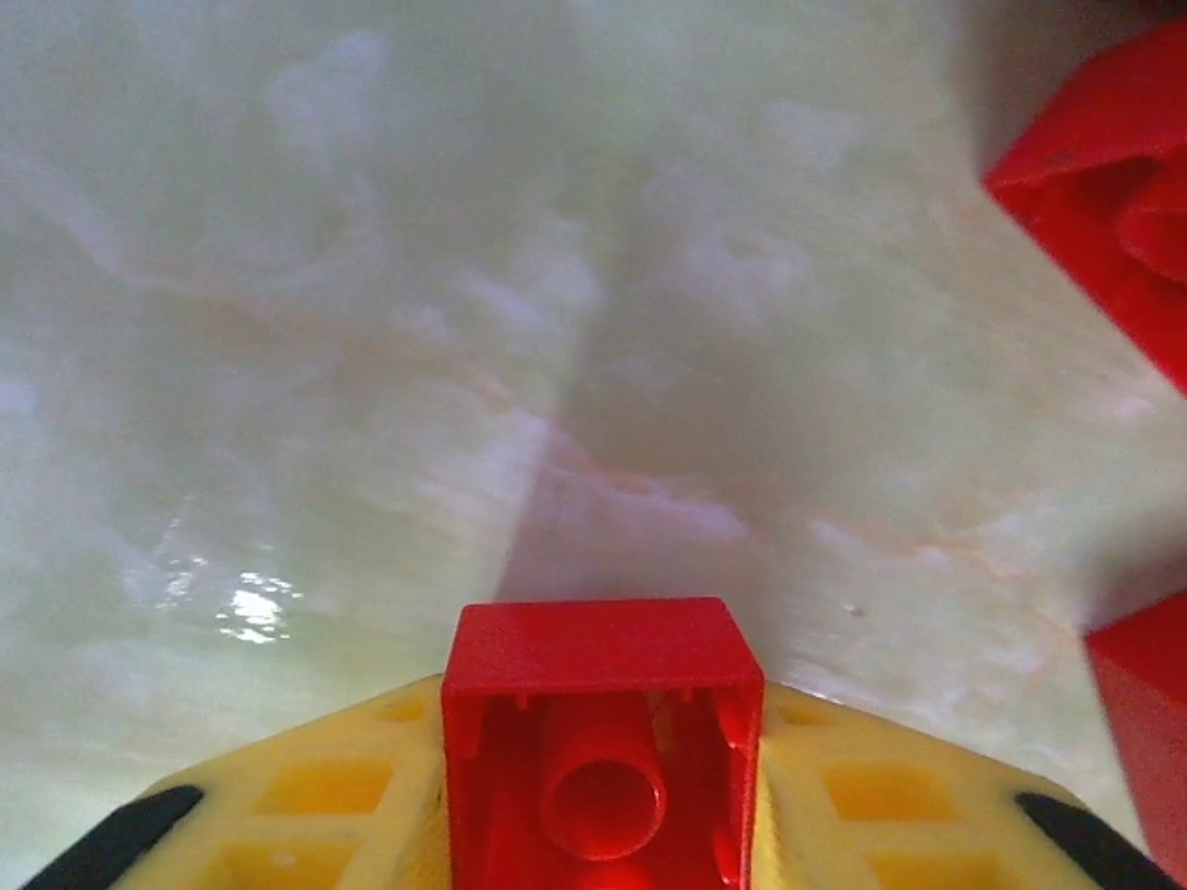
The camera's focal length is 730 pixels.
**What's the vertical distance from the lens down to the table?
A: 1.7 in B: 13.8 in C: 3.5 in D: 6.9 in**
C: 3.5 in

